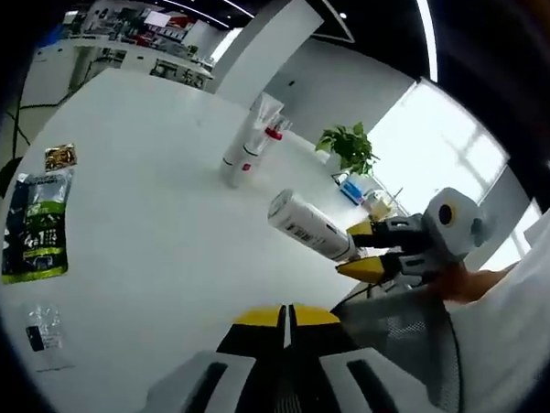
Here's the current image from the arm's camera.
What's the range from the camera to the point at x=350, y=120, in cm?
244.9 cm

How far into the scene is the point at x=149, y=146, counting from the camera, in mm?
300 mm

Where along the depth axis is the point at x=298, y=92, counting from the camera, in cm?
288.0 cm

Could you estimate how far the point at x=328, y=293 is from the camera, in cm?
30.1 cm

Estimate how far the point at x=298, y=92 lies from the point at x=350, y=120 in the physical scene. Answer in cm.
107.6 cm

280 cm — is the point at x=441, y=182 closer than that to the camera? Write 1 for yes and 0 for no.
1

